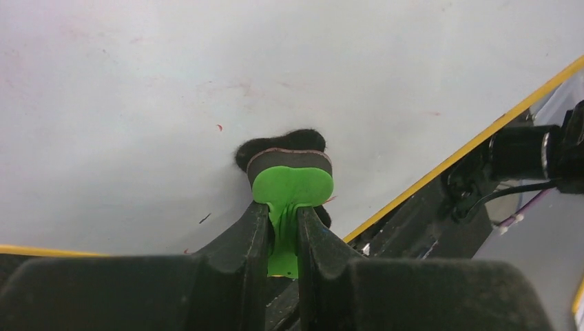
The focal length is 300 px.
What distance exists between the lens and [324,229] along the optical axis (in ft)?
0.329

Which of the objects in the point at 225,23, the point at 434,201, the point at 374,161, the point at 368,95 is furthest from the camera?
the point at 434,201

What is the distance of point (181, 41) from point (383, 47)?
0.234 feet

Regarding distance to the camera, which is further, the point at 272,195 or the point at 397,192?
the point at 397,192

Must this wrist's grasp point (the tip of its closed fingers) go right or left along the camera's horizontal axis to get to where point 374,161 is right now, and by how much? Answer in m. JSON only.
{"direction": "right", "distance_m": 0.046}

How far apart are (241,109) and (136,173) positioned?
5.3 centimetres

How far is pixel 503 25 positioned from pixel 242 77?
0.098 meters

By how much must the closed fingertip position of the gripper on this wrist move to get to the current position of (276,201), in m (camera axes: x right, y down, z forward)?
(-0.002, -0.004, -0.023)

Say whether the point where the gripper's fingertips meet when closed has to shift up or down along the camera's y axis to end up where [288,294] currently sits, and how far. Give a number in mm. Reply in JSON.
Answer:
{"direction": "down", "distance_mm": 86}

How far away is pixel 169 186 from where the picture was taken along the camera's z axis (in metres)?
0.130

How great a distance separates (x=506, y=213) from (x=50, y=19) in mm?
493

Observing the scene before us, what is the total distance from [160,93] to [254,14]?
0.043 m

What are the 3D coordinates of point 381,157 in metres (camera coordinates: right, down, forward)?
(0.047, -0.005, 0.148)

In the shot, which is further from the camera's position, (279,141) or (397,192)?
(397,192)

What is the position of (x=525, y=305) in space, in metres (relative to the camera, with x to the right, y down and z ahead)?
(0.025, 0.014, 0.031)

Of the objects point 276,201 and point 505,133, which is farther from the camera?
point 505,133

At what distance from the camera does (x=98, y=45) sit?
0.093m

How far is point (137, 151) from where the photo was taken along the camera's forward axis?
0.118 metres

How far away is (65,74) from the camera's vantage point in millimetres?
95

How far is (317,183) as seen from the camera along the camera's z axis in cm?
12.5

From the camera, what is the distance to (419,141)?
145 mm

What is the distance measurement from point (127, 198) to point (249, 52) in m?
0.082

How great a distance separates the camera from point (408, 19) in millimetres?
103

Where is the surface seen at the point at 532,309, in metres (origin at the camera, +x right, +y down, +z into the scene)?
(0.025, 0.015, 0.030)

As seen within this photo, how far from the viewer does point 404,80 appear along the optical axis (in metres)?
0.120

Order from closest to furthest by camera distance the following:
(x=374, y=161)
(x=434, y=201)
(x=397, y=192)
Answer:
1. (x=374, y=161)
2. (x=397, y=192)
3. (x=434, y=201)

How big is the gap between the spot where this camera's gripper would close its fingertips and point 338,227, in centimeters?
5.1
